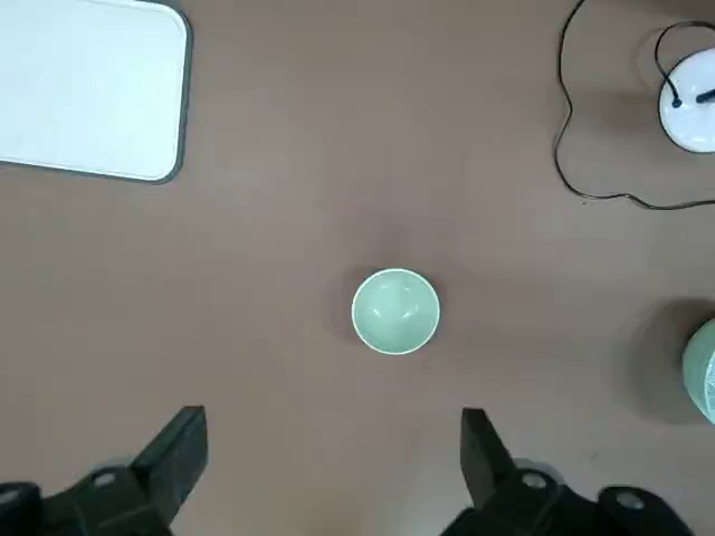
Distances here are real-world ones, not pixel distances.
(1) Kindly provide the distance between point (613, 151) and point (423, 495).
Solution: 0.594 meters
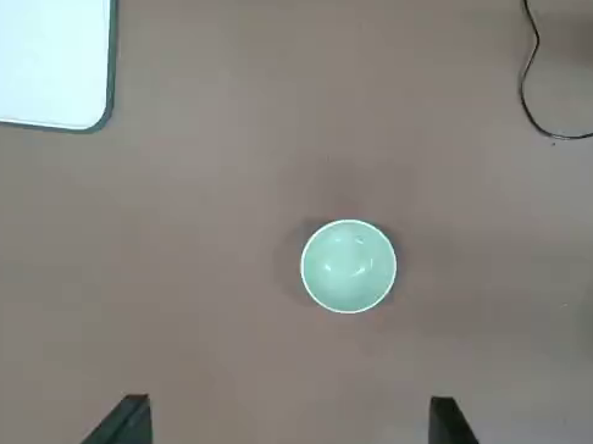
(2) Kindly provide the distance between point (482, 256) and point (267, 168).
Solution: 0.316 meters
